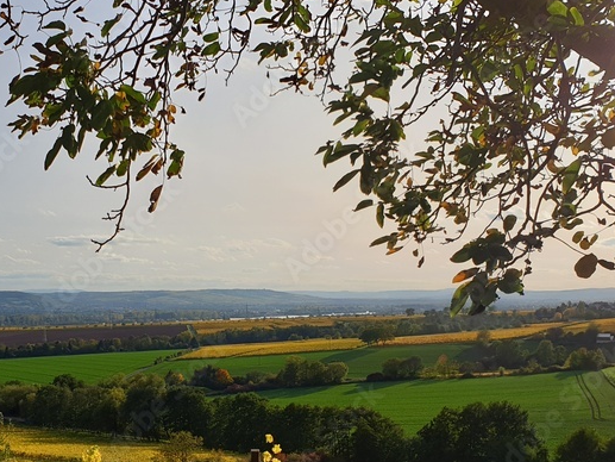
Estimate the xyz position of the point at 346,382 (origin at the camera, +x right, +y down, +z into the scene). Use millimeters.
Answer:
(4017, 16260, 70899)

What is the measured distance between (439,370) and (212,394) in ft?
80.0

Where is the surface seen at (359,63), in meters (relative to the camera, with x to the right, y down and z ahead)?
(0.17, -0.58, 2.48)

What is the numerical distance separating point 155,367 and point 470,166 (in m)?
76.7

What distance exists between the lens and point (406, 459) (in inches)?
2075

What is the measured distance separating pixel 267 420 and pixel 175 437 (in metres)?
10.9

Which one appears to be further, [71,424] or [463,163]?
[71,424]

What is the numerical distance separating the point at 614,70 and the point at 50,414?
65568 millimetres

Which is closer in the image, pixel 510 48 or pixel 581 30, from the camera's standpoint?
pixel 581 30

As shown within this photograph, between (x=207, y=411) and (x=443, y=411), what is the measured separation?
2120 centimetres

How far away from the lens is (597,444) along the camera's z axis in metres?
47.3

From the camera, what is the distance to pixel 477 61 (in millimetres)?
3095

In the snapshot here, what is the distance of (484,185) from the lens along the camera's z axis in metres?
2.80

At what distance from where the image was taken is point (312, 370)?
231 feet

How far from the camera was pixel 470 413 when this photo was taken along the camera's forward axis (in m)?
51.4

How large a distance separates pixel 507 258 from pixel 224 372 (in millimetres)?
71631

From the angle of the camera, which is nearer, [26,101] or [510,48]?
[26,101]

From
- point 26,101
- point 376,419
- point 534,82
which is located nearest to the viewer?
point 26,101

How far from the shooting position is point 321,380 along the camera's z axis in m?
70.9

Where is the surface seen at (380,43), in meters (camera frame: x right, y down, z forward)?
(0.24, -0.65, 2.49)

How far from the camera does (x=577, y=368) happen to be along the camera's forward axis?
219ft

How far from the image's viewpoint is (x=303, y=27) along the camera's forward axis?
361cm

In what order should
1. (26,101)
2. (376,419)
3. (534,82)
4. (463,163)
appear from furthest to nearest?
(376,419)
(534,82)
(463,163)
(26,101)
